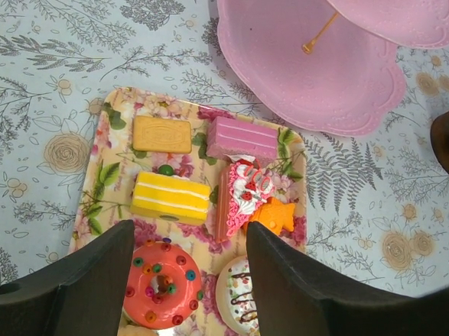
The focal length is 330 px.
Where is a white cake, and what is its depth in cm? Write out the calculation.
Location: (239, 286)
Opposite edges: (228, 262), (240, 334)
Apparent size = sqrt((240 - 228)**2 + (334 - 262)**2) = 73 px
Physical size ~ 5.8 cm
Distance = focal length * physical size / apparent size = 330 * 5.8 / 73 = 26.2 cm
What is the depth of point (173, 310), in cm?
24.9
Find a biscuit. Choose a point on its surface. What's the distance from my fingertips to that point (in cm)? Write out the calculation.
Where the fingertips would meet: at (191, 228), depth ~ 14.9 cm
Biscuit: at (161, 133), depth ~ 31.5 cm
Ahead = object depth - fingertip depth = 31.5 - 14.9 = 16.6 cm
Right of the fingertips ~ -3.0 cm
Down from the fingertips ~ -6.9 cm
Straight-line distance = sqrt(ahead**2 + right**2 + down**2) = sqrt(16.6**2 + (-3.0)**2 + (-6.9)**2) = 18.2 cm
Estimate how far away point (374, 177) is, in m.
0.390
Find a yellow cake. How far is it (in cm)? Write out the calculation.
Location: (171, 197)
Opposite edges: (132, 191), (209, 205)
Apparent size = sqrt((209 - 132)**2 + (205 - 191)**2) = 78 px
Physical size ~ 6.6 cm
Distance = focal length * physical size / apparent size = 330 * 6.6 / 78 = 27.9 cm
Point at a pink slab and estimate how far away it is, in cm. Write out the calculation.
Location: (243, 138)
Opposite edges: (207, 134), (277, 147)
Apparent size = sqrt((277 - 207)**2 + (147 - 134)**2) = 71 px
Physical size ~ 7.0 cm
Distance = focal length * physical size / apparent size = 330 * 7.0 / 71 = 32.5 cm
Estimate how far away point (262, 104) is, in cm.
37.4
